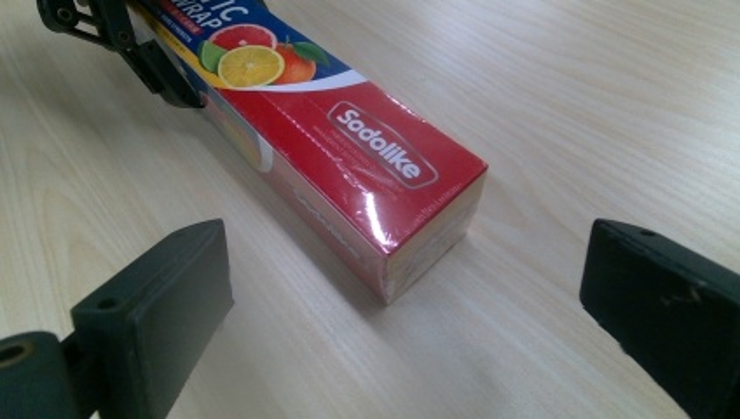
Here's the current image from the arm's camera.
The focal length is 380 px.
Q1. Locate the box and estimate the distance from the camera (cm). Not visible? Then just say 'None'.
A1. x=349, y=164, 13.9 cm

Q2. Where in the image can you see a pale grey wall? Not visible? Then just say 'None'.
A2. None

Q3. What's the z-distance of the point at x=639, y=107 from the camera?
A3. 22.0 cm

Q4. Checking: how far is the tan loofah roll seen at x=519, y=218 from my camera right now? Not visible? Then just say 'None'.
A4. None

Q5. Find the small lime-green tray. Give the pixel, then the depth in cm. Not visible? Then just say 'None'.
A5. None

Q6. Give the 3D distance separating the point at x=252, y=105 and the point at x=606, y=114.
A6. 19.6 cm

